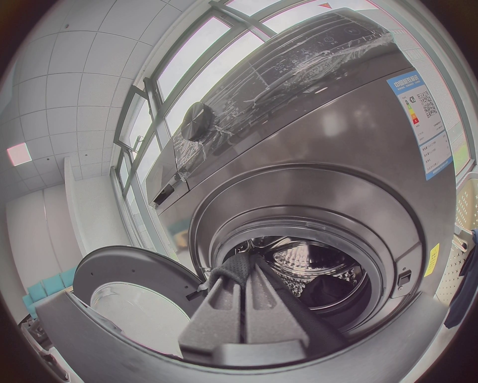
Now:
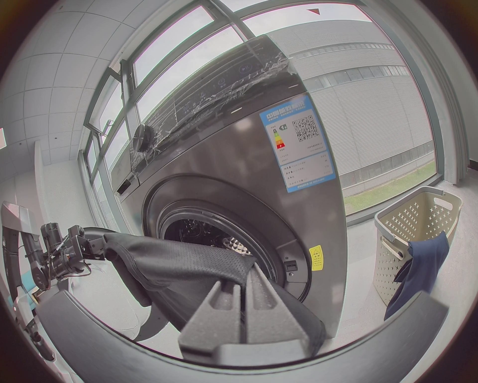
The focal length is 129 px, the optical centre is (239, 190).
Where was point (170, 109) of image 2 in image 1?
[246, 74]
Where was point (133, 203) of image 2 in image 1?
[176, 215]
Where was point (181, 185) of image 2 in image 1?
[269, 184]
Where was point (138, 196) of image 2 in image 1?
[184, 206]
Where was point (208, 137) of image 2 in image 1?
[325, 103]
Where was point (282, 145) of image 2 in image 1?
[417, 120]
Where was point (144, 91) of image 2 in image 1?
[171, 105]
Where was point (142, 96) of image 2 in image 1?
[170, 110]
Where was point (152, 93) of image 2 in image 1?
[181, 105]
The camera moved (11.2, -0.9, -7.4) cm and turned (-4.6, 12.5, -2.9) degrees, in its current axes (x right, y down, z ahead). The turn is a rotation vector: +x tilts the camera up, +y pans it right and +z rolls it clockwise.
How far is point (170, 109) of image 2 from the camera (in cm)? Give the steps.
Match in image 1: (246, 74)
Lens distortion: too large to triangulate
Estimated depth ≈ 18.7 cm
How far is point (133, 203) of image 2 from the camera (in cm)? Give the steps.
Match in image 1: (176, 215)
Lens distortion: too large to triangulate
Estimated depth ≈ 31.1 cm
